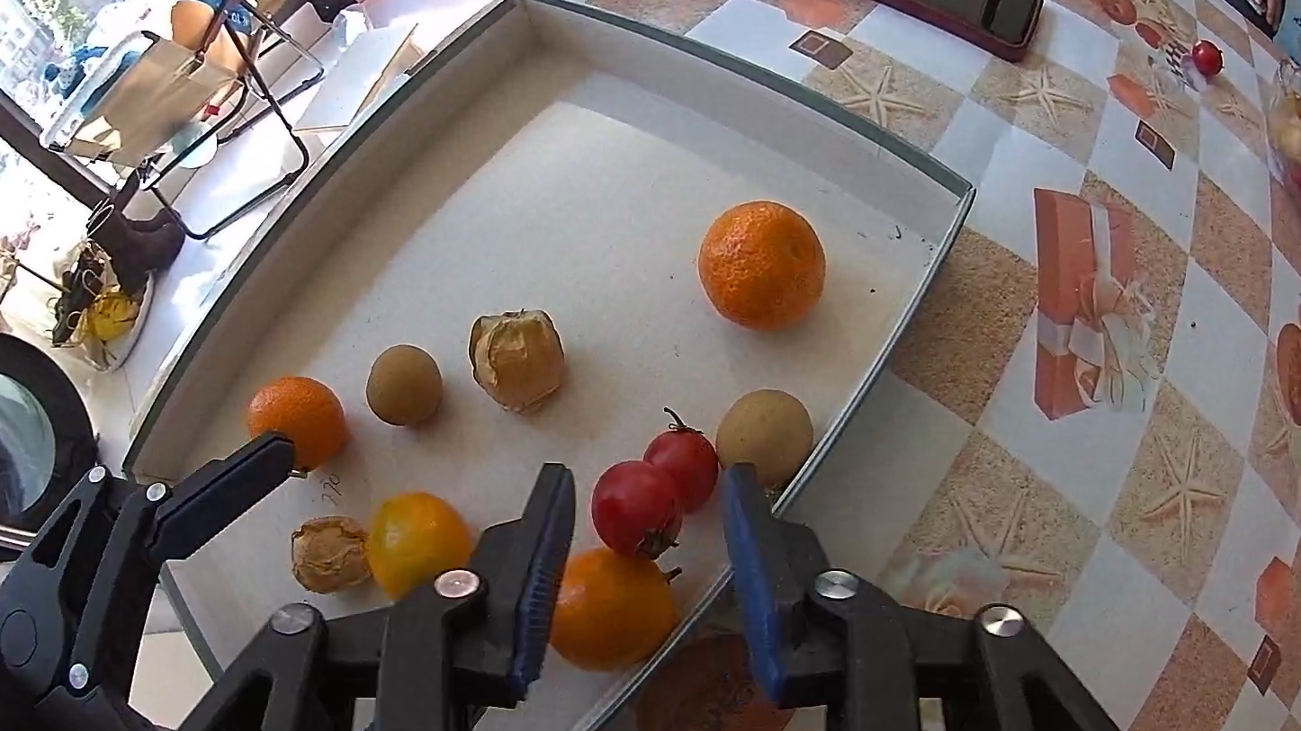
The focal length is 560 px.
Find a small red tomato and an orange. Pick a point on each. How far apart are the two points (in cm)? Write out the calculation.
Small red tomato: pixel (634, 499), depth ≈ 12.4 cm
Orange: pixel (759, 260), depth ≈ 14.6 cm
Offset in the image plane ≈ 6.7 cm
Depth offset = 14.6 - 12.4 = 2.2 cm
Distance = √(offset in the image plane² + depth offset²) = √(6.7² + 2.2²) = 7.1 cm
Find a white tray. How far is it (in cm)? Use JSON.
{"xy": [554, 162], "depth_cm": 20.9}
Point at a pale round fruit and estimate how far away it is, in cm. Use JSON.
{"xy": [405, 381], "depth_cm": 16.0}
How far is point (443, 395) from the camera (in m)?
0.180
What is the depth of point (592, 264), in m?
0.189
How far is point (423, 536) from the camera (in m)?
0.135
